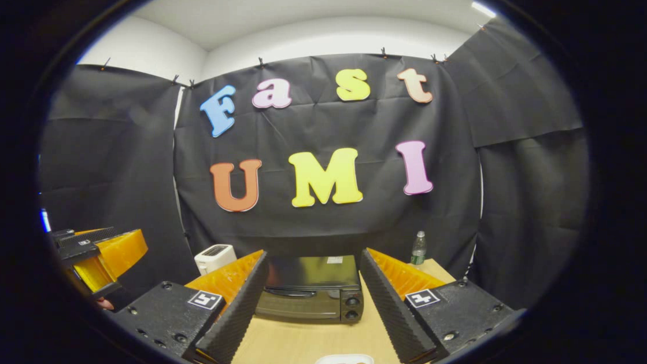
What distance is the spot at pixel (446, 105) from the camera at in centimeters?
The spot at pixel (446, 105) has a depth from the camera of 90.9 cm.
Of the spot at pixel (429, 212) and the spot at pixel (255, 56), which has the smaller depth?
For the spot at pixel (429, 212) versus the spot at pixel (255, 56), closer to the camera is the spot at pixel (429, 212).
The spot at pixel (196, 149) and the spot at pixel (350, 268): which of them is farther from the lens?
Out of the spot at pixel (196, 149) and the spot at pixel (350, 268), the one further from the camera is the spot at pixel (196, 149).
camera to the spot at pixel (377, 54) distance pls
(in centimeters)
Along the camera's viewing axis, the spot at pixel (377, 54) is 98.5 cm out.
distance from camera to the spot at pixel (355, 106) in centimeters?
The estimated depth of the spot at pixel (355, 106) from the camera is 93.6 cm.
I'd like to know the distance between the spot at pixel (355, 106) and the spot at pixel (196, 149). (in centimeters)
Measured in 3D, the distance from the spot at pixel (355, 106) to the spot at pixel (196, 149) is 92.2 cm.
